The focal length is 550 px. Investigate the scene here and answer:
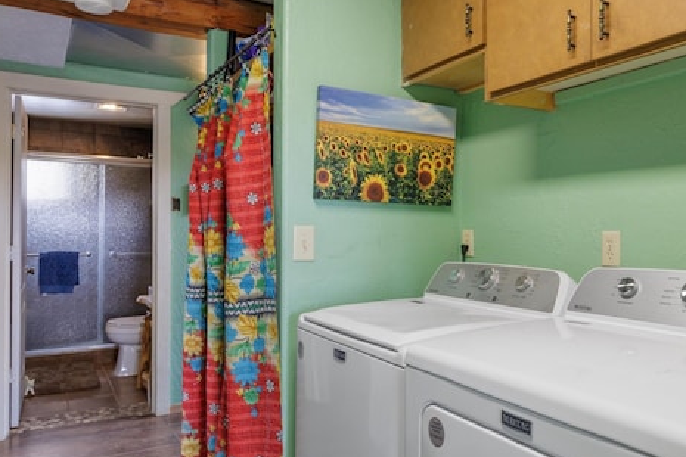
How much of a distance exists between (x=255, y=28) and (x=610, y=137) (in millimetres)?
1786

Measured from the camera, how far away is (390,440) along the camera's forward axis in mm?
1216

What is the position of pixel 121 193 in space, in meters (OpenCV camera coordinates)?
(-2.13, -0.34, 5.47)

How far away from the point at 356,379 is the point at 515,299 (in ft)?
1.71

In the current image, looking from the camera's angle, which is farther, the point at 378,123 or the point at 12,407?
the point at 12,407

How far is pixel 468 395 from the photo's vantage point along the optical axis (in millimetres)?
966

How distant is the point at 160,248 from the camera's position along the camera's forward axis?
11.4 ft

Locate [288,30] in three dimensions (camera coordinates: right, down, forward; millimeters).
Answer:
(-173, -641, 1781)

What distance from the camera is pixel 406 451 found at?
45.3 inches

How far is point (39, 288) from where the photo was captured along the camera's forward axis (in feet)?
17.1

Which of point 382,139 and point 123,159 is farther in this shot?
point 123,159

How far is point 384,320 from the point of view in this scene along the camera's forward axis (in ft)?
4.79

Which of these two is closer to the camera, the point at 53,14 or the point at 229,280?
the point at 229,280

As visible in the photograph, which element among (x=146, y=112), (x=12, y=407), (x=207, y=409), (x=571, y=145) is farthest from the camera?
(x=146, y=112)

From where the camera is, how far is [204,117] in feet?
7.62

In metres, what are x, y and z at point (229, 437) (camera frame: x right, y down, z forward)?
(-0.37, 0.69, 1.84)

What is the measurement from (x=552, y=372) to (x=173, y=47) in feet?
9.86

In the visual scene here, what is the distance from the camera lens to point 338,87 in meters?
1.85

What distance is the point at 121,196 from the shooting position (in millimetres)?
5470

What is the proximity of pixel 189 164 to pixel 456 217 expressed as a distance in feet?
6.91

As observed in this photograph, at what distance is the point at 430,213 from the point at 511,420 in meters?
1.21

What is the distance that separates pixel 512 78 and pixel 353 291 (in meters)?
0.86

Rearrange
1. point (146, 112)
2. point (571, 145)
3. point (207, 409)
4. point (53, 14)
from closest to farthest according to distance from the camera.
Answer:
point (571, 145) < point (207, 409) < point (53, 14) < point (146, 112)
